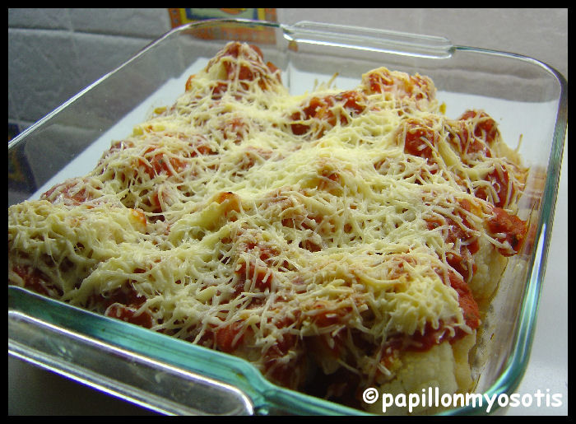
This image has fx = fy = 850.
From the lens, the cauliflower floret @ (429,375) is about 27.8 centimetres away.
